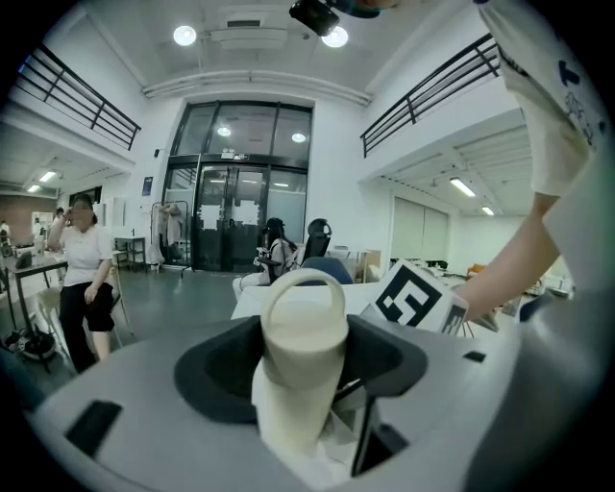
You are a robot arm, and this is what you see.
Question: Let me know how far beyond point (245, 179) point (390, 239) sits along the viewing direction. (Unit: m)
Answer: 0.53 m behind.

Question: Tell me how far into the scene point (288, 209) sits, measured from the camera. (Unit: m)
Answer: It's 3.19 m away.

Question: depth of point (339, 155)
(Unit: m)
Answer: That's 3.03 m.

